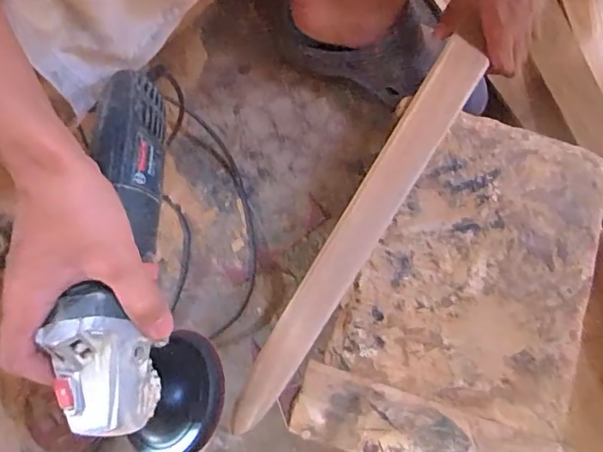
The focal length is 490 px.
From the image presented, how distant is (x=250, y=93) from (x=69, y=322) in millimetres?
423

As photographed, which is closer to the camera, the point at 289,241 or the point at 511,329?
the point at 511,329

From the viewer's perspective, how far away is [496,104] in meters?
0.608

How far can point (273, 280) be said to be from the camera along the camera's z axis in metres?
0.602

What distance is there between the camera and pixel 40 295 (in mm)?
304

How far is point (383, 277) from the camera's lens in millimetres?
440

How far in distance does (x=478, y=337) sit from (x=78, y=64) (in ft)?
1.366

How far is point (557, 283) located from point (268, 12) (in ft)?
1.628

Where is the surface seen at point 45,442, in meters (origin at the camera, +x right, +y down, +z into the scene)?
(-0.295, 0.249, 0.581)

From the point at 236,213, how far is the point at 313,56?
235 mm

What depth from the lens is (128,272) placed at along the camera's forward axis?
30.2 cm

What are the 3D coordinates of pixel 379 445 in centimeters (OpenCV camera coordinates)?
(6.5, 18.1, 40.8)

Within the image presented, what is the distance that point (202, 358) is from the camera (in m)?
0.363

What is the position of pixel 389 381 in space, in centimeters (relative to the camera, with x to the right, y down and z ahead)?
(7.6, 13.3, 42.2)

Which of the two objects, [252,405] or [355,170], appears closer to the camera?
[252,405]

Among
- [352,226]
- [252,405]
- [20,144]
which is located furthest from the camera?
[352,226]

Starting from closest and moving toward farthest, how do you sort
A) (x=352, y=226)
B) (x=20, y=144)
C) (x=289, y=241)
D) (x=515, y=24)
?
(x=20, y=144)
(x=352, y=226)
(x=515, y=24)
(x=289, y=241)

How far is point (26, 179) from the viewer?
301 millimetres

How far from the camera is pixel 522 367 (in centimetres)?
42.0

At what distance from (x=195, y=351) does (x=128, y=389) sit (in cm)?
6.3

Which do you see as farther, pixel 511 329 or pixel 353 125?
pixel 353 125

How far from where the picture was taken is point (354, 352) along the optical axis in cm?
43.0

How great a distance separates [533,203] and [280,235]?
11.65 inches
